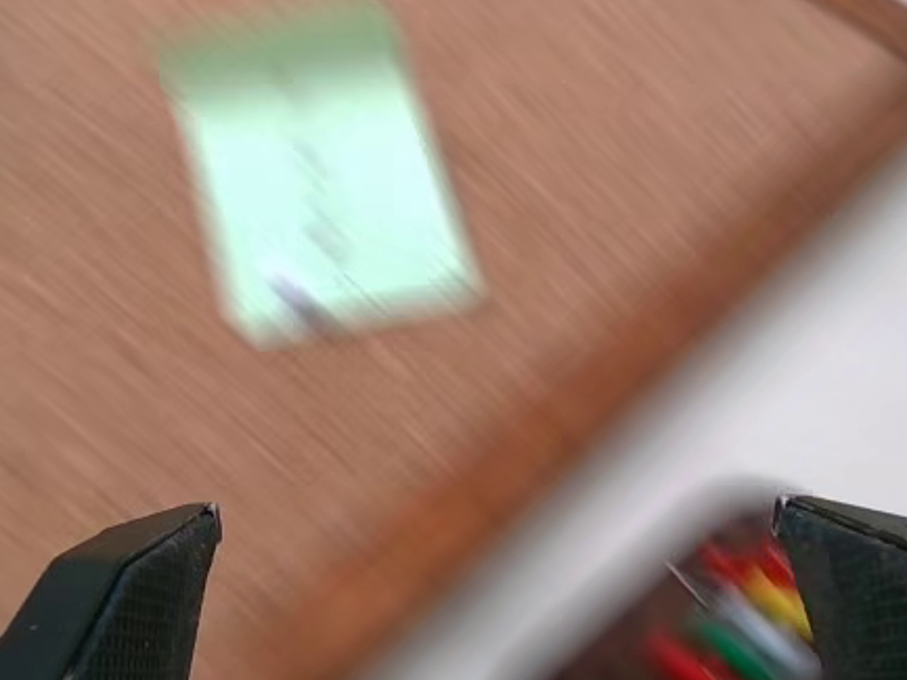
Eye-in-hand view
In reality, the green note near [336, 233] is five centimetres wide.
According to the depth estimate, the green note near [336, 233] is eighteen centimetres from the camera.
